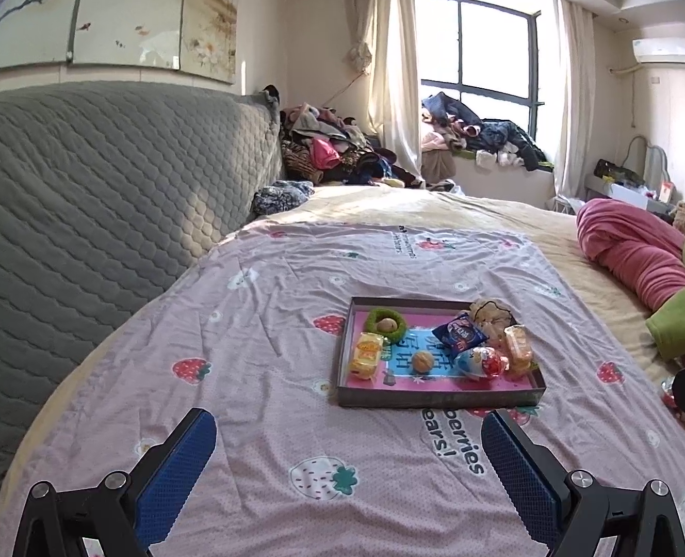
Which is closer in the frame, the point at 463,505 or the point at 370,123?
the point at 463,505

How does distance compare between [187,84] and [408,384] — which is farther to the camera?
[187,84]

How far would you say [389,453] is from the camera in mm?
326

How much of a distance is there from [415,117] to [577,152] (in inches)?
64.24

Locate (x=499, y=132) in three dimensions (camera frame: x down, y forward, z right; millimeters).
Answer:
(-1448, 2566, 1466)

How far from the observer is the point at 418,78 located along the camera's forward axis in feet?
7.472

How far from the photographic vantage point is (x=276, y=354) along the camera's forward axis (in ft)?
1.609

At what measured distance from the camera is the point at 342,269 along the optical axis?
2.424 ft

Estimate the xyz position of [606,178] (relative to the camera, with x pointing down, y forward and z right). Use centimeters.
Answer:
(-106.8, 216.8, 249.9)

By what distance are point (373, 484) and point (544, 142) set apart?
3.649 m

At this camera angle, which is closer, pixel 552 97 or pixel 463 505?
pixel 463 505

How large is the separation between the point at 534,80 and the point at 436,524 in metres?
4.107

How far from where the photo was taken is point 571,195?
2.455 m

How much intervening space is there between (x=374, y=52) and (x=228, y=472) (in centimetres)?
291.9

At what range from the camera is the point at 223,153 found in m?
1.109

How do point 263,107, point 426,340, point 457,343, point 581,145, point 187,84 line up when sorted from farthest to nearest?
point 581,145
point 263,107
point 187,84
point 426,340
point 457,343

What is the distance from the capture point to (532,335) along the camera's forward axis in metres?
0.517

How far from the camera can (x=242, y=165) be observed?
1261 mm

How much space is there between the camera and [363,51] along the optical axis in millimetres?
2201

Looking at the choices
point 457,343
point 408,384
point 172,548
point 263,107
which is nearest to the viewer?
point 172,548

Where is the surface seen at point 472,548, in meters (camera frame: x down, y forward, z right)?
(0.253, 0.203, 0.125)

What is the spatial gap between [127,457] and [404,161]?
257.6 cm

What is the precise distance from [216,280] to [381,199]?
99.4 centimetres
